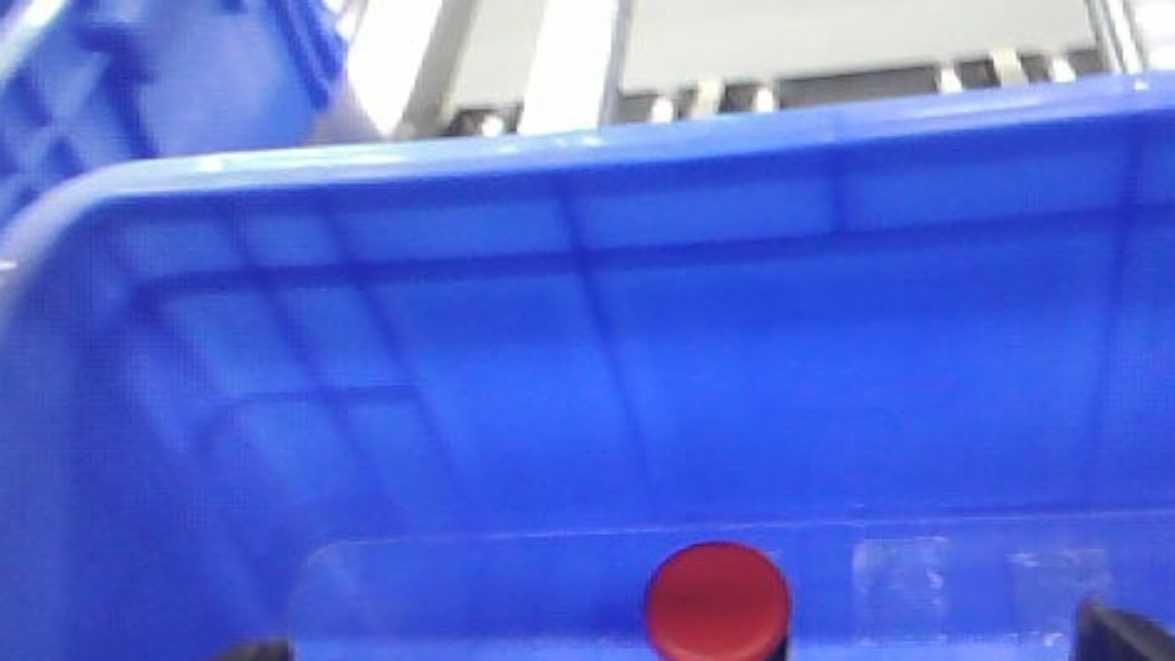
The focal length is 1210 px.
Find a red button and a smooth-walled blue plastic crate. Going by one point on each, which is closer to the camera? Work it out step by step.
Red button: pixel (719, 607), depth ~ 30.5 cm
Smooth-walled blue plastic crate: pixel (999, 359), depth ~ 33.8 cm
Depths: 30.5 < 33.8
Answer: red button
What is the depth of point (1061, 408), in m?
0.35
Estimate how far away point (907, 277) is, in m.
0.32
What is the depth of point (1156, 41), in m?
0.55
